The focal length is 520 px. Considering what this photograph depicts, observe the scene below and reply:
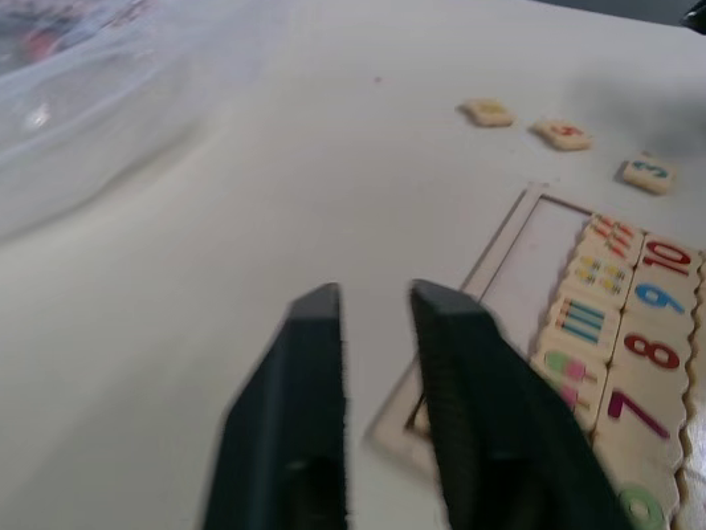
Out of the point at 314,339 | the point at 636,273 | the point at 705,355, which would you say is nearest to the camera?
the point at 314,339

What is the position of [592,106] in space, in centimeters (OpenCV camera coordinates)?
(19.3, -12.8, 42.2)

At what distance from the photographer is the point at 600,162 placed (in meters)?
0.355

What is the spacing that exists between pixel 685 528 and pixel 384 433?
0.095 meters

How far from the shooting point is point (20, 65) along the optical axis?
1.069 ft

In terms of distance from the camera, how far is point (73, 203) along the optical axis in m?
0.250

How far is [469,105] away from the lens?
0.394 meters

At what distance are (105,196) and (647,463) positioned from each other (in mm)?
261

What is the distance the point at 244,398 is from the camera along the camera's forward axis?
0.237 feet

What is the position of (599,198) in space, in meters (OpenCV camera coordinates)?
(0.149, -0.041, 0.320)

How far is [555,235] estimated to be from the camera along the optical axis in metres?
0.284

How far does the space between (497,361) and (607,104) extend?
0.427 meters

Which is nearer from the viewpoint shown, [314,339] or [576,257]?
[314,339]

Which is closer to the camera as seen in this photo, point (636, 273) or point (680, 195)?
point (636, 273)

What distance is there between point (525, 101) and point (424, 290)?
370mm

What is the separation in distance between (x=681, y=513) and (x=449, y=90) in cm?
33.2

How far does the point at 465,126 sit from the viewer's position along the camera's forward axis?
1.227 ft

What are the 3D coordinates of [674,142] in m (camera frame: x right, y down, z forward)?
(0.237, -0.090, 0.389)

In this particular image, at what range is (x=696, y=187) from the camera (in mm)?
342

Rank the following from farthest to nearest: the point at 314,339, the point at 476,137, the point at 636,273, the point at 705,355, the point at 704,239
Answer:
the point at 476,137 → the point at 704,239 → the point at 636,273 → the point at 705,355 → the point at 314,339

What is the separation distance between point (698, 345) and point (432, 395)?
0.634 feet

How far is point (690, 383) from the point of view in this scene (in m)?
0.210
